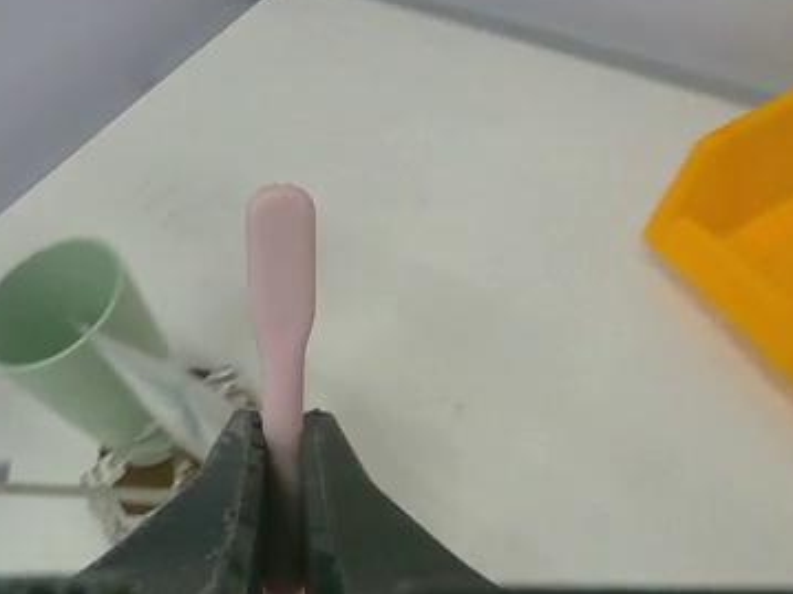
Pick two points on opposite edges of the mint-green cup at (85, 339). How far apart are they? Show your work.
Physical size ~ 7.8 cm
Opposite edges: (39, 401), (131, 279)
Size in pixels = sqrt((131 - 39)**2 + (401 - 279)**2) = 153 px
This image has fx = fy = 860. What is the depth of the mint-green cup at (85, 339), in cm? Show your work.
Depth = focal length * physical size / size in pixels = 860 * 7.8 / 153 = 43.8 cm
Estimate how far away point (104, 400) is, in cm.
45.0
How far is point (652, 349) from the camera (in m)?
0.49
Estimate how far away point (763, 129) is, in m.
0.47
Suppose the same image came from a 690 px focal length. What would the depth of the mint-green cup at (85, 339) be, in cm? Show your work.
Depth = focal length * physical size / size in pixels = 690 * 7.8 / 153 = 35.2 cm
